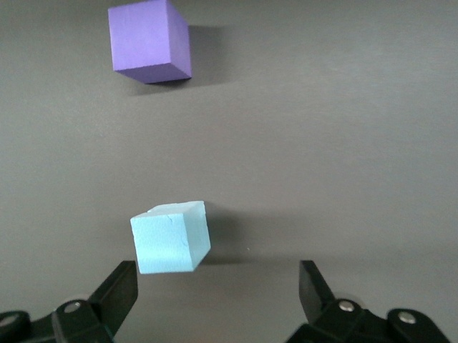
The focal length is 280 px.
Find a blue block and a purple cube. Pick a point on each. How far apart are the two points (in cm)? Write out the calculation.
Blue block: pixel (172, 236), depth ≈ 27.1 cm
Purple cube: pixel (149, 41), depth ≈ 25.9 cm
Offset across the image ≈ 18.8 cm
Depth offset = 27.1 − 25.9 = 1.2 cm
Total distance = √(offset across the image² + depth offset²) = √(18.8² + 1.2²) = 18.8 cm
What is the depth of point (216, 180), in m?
0.324
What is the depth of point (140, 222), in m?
0.276
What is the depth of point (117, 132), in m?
0.343
